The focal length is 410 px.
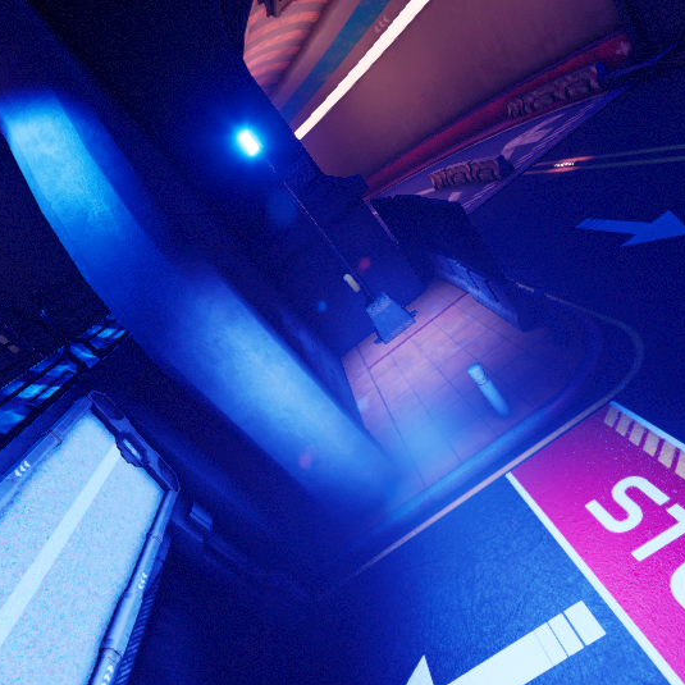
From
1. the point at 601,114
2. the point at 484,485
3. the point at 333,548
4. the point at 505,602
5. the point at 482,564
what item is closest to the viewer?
the point at 505,602

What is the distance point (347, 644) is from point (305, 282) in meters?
8.81

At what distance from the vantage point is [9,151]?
10.0 meters

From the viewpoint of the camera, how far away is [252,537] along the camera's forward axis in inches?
247

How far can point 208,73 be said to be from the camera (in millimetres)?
10371

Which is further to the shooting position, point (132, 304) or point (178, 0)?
point (178, 0)

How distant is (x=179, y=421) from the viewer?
676cm

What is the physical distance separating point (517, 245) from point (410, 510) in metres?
8.20

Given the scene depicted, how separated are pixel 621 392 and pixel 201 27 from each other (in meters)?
11.9

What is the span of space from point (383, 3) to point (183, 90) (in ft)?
69.6

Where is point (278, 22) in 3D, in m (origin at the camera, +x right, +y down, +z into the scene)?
(-3.63, -18.10, 23.43)

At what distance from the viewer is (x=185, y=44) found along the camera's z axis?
10.1 meters

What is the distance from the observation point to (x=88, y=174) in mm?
5667

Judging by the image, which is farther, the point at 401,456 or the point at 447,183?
the point at 447,183

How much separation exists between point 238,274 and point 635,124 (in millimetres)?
12649

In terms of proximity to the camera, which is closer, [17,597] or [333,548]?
[17,597]

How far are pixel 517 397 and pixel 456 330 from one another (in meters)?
3.11

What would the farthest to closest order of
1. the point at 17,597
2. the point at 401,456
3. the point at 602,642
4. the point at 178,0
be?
the point at 178,0 → the point at 401,456 → the point at 602,642 → the point at 17,597

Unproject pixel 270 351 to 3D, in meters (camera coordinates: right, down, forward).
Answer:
(-1.05, 0.14, 5.99)

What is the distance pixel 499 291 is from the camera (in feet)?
25.7

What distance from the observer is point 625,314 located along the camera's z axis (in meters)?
6.93

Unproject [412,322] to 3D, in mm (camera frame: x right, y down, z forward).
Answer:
(1954, -561, 11408)

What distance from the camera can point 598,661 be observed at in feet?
12.6
